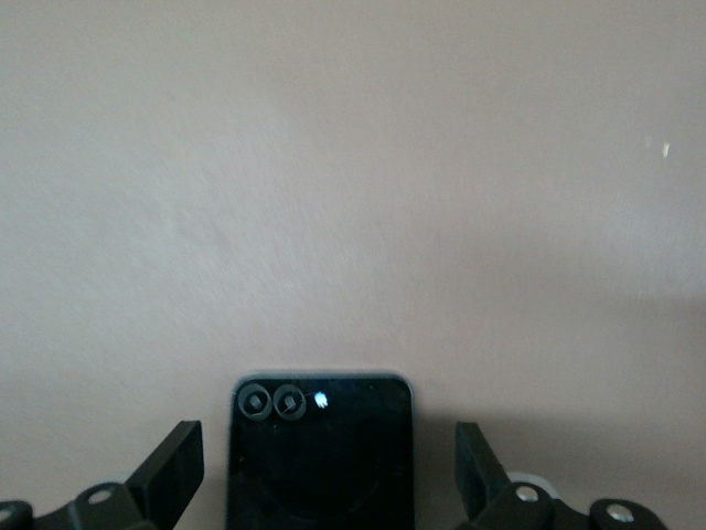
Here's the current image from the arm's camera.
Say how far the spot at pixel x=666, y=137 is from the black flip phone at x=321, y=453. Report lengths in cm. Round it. About 22 centimetres, straight-line.
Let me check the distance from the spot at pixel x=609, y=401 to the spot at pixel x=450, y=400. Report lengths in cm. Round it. It comes to 7 centimetres.
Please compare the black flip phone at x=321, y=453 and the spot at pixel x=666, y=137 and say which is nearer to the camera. Closer: the black flip phone at x=321, y=453
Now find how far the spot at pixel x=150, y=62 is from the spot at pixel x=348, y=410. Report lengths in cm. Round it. About 18 centimetres, straight-line.
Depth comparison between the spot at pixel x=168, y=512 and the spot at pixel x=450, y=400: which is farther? It would be the spot at pixel x=450, y=400.
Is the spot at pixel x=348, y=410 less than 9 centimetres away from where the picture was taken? No
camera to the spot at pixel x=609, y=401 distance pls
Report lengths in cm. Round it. 18 centimetres, roughly.
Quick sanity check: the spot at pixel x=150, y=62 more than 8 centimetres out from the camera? Yes
